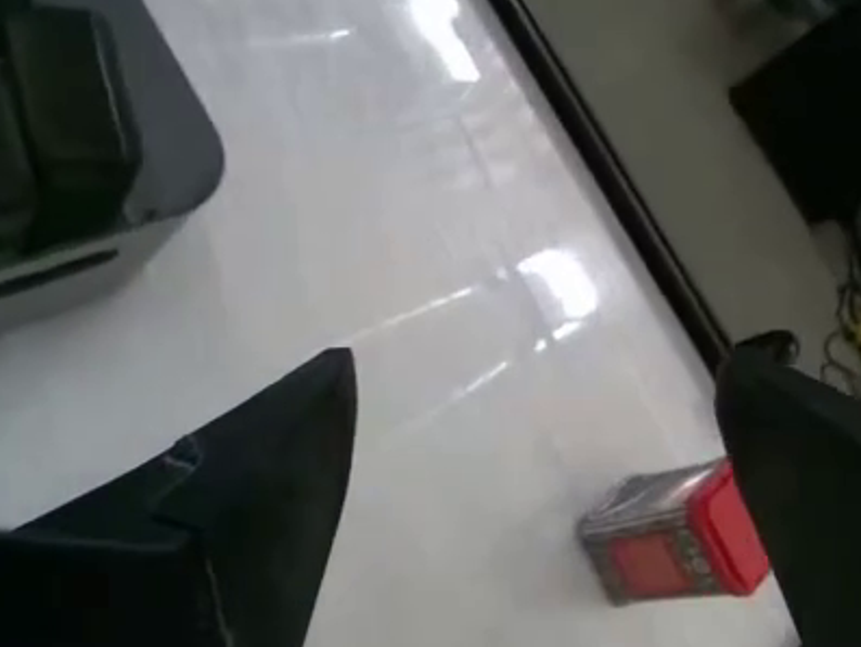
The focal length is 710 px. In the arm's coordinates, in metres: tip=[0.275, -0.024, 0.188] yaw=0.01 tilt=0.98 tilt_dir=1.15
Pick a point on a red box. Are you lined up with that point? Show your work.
Red box: at (684, 528)
Going straight down, the gripper lands at: (224, 537)
Error right in the image ≈ 0.179 m
Error up in the image ≈ 0.009 m
Image right, in the arm's axes = (cos(yaw), sin(yaw)) = (cos(0.01), sin(0.01)) = (1.000, 0.010)
Image up, in the arm's axes = (-sin(yaw), cos(yaw)) = (-0.010, 1.000)
Move = error right × image right + error up × image up = 0.179 × (1.000, 0.010) + 0.009 × (-0.010, 1.000) = (0.179, 0.011) m
New position = tip + move = (0.275, -0.024) + (0.179, 0.011) = (0.454, -0.013) m
Length of the move = √(0.179² + 0.011²) = 0.179 m
Lined up (within 0.02 m)? 0.179 ≥ 0.02, so no
